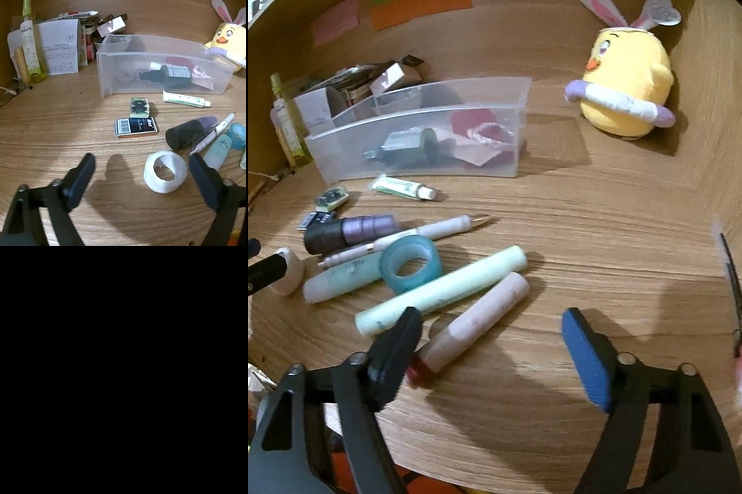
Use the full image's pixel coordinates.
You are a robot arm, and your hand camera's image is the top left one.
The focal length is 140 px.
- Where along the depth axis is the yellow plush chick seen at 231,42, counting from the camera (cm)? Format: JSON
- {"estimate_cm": 29.6}
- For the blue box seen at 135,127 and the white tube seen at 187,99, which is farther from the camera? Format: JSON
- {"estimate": "white tube"}
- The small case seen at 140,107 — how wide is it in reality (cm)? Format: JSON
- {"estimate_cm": 2.6}
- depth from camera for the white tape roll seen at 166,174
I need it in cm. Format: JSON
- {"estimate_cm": 13.3}
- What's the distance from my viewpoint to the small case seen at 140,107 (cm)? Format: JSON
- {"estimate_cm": 18.1}
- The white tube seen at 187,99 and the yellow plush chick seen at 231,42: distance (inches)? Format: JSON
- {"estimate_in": 11.4}
